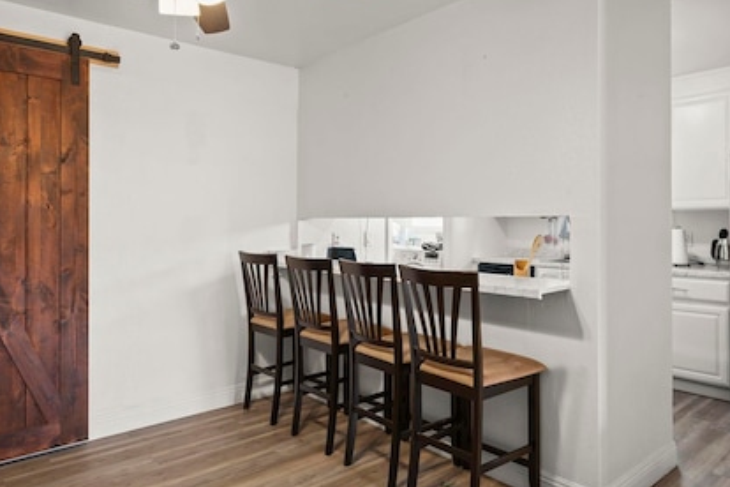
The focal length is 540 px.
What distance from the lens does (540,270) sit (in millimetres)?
2682

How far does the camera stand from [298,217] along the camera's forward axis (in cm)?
435

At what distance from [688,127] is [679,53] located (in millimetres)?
752

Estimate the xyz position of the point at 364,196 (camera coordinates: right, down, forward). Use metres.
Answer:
(-0.01, -0.33, 3.70)

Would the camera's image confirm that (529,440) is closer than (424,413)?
Yes

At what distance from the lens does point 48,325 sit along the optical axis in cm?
313

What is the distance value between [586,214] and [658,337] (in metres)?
0.87

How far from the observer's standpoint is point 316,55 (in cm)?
394

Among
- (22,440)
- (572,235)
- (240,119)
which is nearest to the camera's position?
(572,235)

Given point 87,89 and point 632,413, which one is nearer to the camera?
point 632,413

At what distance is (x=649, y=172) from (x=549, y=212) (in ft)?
1.97

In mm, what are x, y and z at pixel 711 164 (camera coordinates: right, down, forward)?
(2680, -614, 4151)

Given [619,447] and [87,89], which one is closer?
[619,447]

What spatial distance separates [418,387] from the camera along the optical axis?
2.51m

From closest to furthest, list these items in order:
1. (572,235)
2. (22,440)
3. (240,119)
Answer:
1. (572,235)
2. (22,440)
3. (240,119)

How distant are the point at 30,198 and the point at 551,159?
2823 mm

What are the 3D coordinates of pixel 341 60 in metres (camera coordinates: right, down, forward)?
(-0.17, -1.32, 3.83)

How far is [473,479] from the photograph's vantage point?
229cm

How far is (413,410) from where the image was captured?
2.52 metres

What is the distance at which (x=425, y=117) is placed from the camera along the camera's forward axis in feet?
10.5

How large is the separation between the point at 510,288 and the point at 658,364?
1.01 meters

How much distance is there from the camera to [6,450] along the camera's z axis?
3004 mm

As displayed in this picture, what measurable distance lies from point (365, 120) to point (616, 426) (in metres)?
2.32
